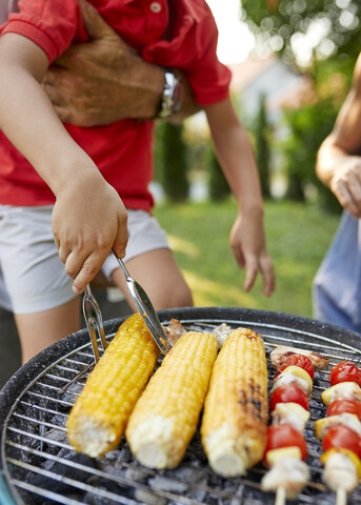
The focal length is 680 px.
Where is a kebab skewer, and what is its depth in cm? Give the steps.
Location: (288, 428)
Edge pixels: (281, 503), (295, 352)
Span in pixels = √((295 − 281)² + (503 − 352)²) = 152 px
True span ≈ 13.8 cm
Distance = focal length × true span ÷ span in pixels = 680 × 13.8 ÷ 152 = 61.7 cm
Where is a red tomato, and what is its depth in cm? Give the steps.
Location: (284, 440)
Edge pixels: (267, 439), (305, 442)
Span in pixels = √((305 − 267)² + (442 − 439)²) = 38 px
True span ≈ 3.4 cm
Distance = focal length × true span ÷ span in pixels = 680 × 3.4 ÷ 38 = 60.8 cm
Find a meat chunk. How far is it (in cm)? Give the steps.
Location: (287, 351)
Edge pixels: (271, 352), (328, 361)
Span in pixels = √((328 − 271)² + (361 − 352)²) = 58 px
True span ≈ 6.5 cm
Distance = focal length × true span ÷ span in pixels = 680 × 6.5 ÷ 58 = 76.2 cm
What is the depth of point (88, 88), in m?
0.96
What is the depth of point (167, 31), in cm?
101.1
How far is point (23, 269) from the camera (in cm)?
96.7
